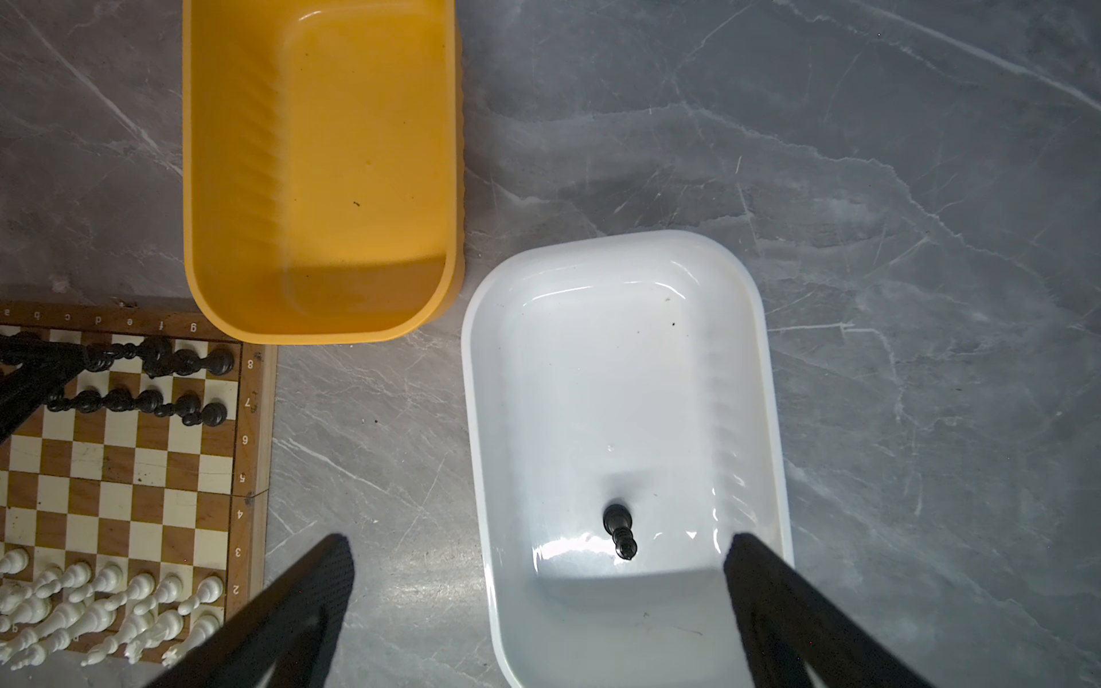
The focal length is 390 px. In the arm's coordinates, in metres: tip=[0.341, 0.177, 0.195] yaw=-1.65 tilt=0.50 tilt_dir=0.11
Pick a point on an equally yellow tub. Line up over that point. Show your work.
Equally yellow tub: at (323, 98)
Going straight down, the gripper lands at: (559, 413)
Error right in the image ≈ -0.176 m
Error up in the image ≈ 0.217 m
Image right, in the arm's axes = (cos(yaw), sin(yaw)) = (cos(-1.65), sin(-1.65)) = (-0.079, -0.997)
Image up, in the arm's axes = (-sin(yaw), cos(yaw)) = (0.997, -0.079)
Move = error right × image right + error up × image up = -0.176 × (-0.079, -0.997) + 0.217 × (0.997, -0.079) = (0.230, 0.158) m
Goal = tip + move = (0.341, 0.177) + (0.230, 0.158) = (0.571, 0.335) m
Length of the move = √(0.230² + 0.158²) = 0.279 m
Already lined up (within 0.02 m)? 0.279 ≥ 0.02, so no
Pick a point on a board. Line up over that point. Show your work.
Board: at (135, 491)
Going straight down, the gripper lands at: (559, 413)
Error right in the image ≈ -0.310 m
Error up in the image ≈ -0.056 m
Image right, in the arm's axes = (cos(yaw), sin(yaw)) = (cos(-1.65), sin(-1.65)) = (-0.079, -0.997)
Image up, in the arm's axes = (-sin(yaw), cos(yaw)) = (0.997, -0.079)
Move = error right × image right + error up × image up = -0.310 × (-0.079, -0.997) + (-0.056) × (0.997, -0.079) = (-0.031, 0.313) m
Goal = tip + move = (0.341, 0.177) + (-0.031, 0.313) = (0.310, 0.490) m
Length of the move = √((-0.031)² + 0.313²) = 0.315 m
Already lined up (within 0.02 m)? 0.315 ≥ 0.02, so no
